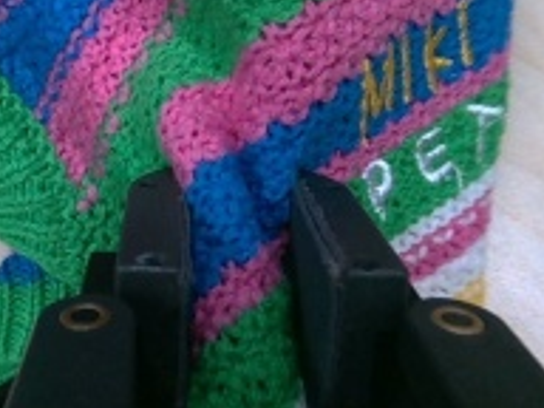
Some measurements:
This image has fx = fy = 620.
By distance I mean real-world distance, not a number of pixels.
Point 97,313 from point 483,330, distance? Reply in plain English. -> distance from point 97,313 to point 483,330 is roughly 4.3 centimeters
How far off is point 80,228 from whoever took this picture? Reply in plain English. -> From where the picture was taken, point 80,228 is about 10.8 centimeters away.
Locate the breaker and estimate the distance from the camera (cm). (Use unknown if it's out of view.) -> unknown
Is the knit located at 239,208 more than 20 centimeters from where the picture was taken? Yes or no? (Use unknown if it's out of view.) -> No.
